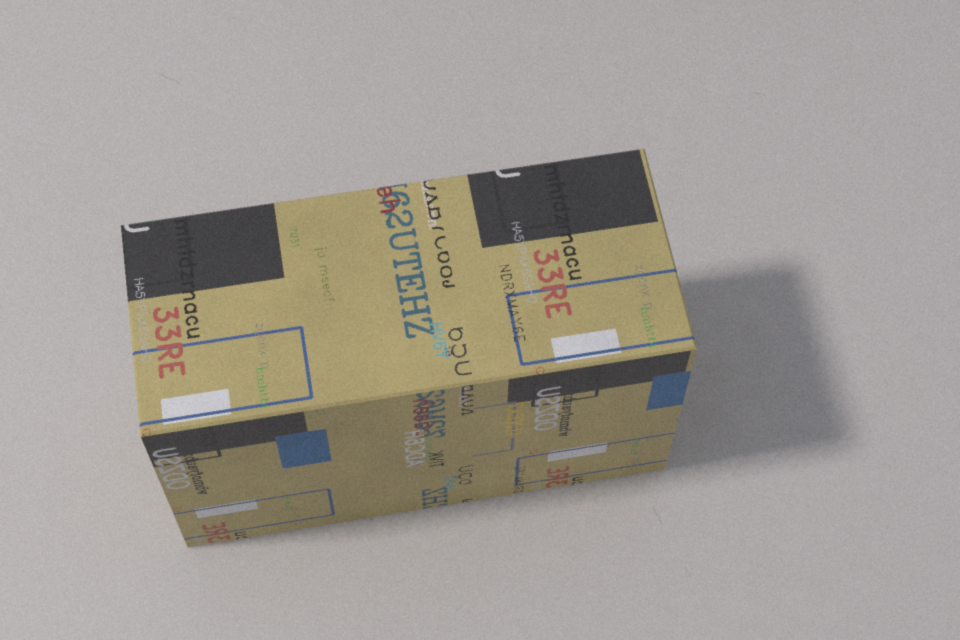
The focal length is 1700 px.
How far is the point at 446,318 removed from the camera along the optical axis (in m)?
0.48

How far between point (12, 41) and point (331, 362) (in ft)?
0.78

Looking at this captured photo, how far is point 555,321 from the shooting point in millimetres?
481

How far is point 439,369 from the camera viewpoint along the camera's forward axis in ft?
1.55

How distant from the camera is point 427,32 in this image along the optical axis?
25.12 inches

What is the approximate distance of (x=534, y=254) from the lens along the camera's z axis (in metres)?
0.49

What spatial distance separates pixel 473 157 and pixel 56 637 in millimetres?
220

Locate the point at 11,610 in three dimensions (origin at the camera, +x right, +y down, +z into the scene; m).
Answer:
(-0.147, 0.091, 0.534)

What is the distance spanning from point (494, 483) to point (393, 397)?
0.08 m

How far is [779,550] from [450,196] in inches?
6.24

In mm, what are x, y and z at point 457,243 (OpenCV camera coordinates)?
(-7, -22, 492)

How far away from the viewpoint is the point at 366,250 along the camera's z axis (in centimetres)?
49.1

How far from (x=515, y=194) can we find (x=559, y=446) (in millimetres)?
81

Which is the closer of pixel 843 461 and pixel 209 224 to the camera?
pixel 209 224

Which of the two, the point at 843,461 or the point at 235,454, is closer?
the point at 235,454

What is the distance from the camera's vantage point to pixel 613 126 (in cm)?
61.9

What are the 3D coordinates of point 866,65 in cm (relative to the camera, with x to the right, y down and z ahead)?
(14.4, -9.5, 63.3)

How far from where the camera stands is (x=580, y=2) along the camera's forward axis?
645 mm

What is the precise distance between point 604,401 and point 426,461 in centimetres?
5.8

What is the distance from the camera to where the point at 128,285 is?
0.48 meters

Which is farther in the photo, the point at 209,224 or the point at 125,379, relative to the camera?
the point at 125,379
